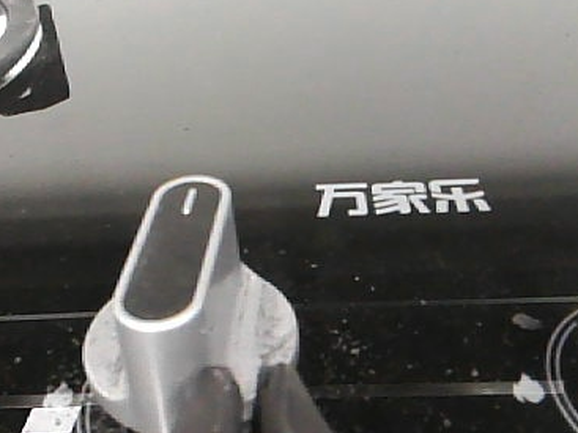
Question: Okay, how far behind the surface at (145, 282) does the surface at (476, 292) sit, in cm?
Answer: about 5.4cm

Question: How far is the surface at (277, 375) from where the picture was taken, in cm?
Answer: about 10.8cm

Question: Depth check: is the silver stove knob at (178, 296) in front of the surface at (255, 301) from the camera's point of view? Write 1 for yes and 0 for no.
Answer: 1

